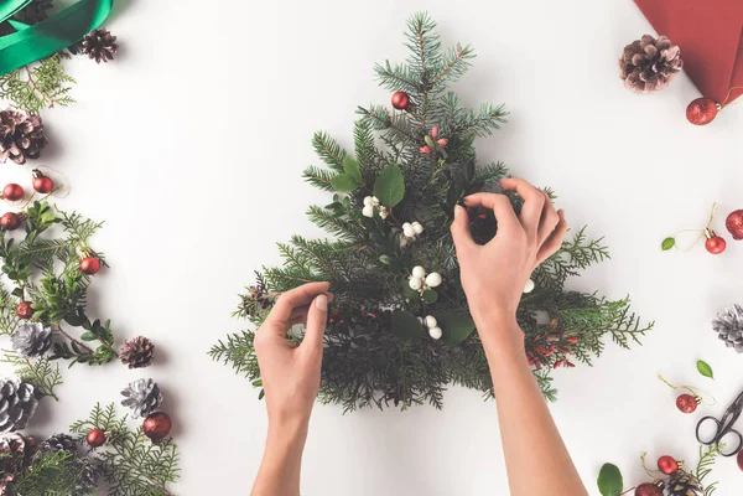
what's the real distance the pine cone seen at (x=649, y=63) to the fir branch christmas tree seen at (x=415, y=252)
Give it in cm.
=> 28.2
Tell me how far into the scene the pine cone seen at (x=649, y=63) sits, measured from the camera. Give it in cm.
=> 58.5
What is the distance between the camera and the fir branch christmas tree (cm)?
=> 57.6
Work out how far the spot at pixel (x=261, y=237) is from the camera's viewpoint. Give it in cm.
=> 62.6
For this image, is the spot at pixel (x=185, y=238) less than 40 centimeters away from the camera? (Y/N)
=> N.
